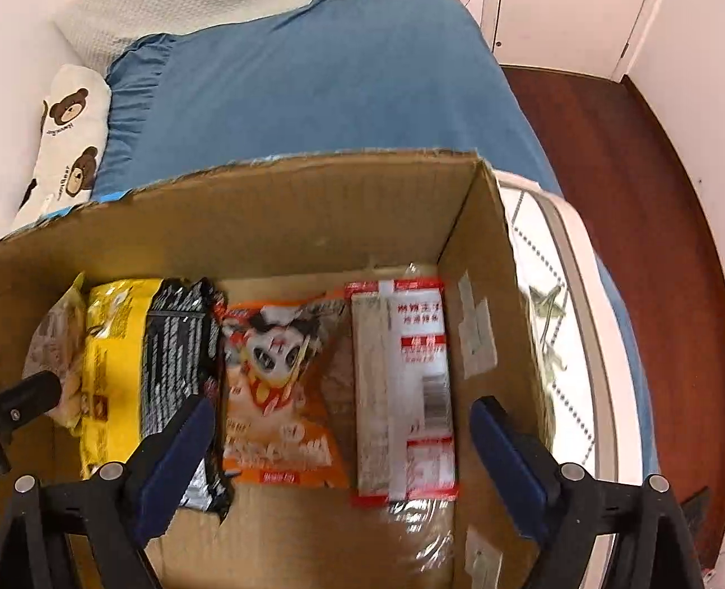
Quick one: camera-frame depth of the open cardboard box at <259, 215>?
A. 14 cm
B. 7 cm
A.

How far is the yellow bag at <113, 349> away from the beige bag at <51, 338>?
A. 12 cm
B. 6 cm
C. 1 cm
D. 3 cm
B.

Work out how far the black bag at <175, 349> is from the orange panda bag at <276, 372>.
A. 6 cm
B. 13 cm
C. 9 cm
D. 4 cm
A.

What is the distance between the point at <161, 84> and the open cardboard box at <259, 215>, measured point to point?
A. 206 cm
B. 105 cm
B.

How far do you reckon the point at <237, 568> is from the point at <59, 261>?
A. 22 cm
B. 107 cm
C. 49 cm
A.

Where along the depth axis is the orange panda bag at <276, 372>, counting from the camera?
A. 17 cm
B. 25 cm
A.

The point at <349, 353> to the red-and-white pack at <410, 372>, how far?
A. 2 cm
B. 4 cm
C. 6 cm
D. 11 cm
B.

